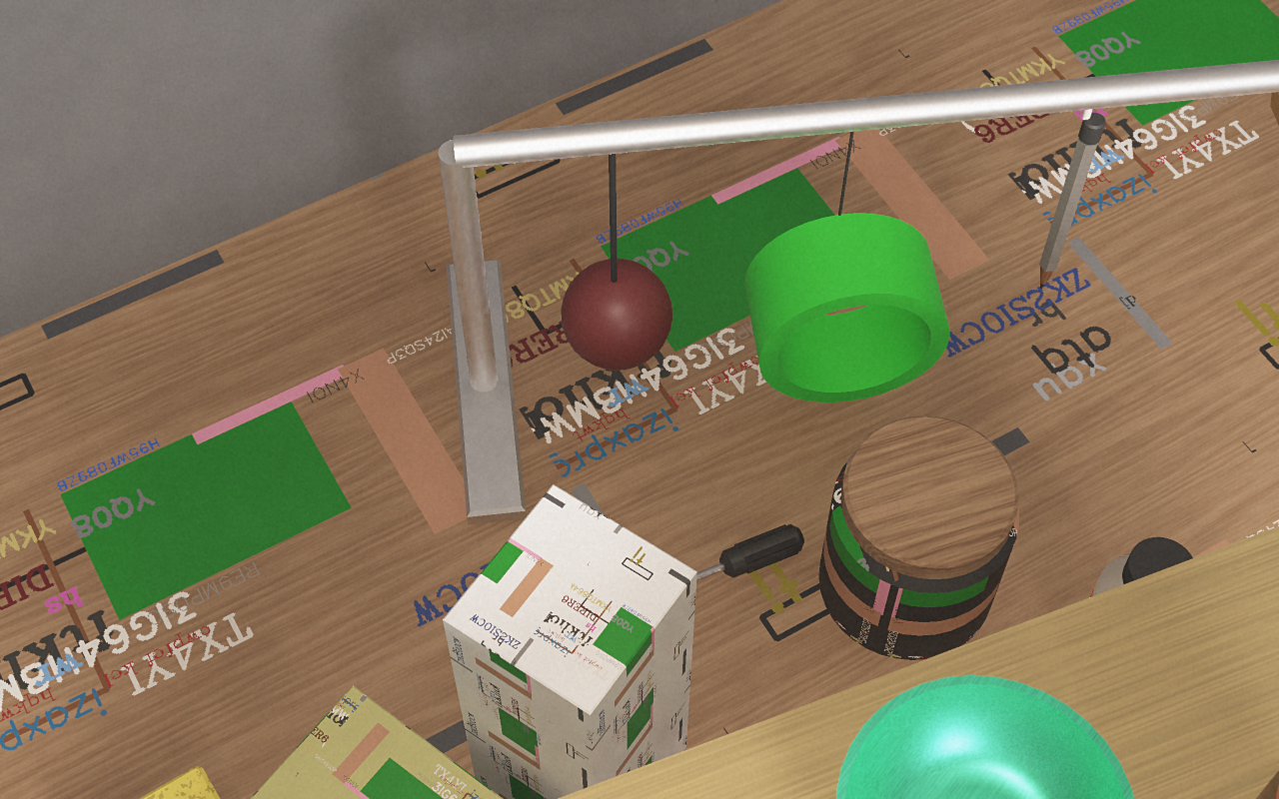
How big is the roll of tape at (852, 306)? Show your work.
Real size ≈ 9.2 cm
Edges: (751, 325), (939, 290)
Size in pixels = √((939 − 751)² + (325 − 290)²) = 191 px
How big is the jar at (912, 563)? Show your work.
Real size ≈ 12.1 cm
Edges: (889, 656), (948, 420)
Size in pixels = √((948 − 889)² + (656 − 420)²) = 243 px
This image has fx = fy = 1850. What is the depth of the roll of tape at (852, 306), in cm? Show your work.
Distance from the camera = focal length × real size ÷ size in pixels = 1850 × 9.2 ÷ 191 = 89.1 cm
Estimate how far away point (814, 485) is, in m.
0.956
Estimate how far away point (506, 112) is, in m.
1.083
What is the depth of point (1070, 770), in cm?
59.6
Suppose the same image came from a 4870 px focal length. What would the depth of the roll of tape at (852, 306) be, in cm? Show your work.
Distance from the camera = focal length × real size ÷ size in pixels = 4870 × 9.2 ÷ 191 = 234.6 cm
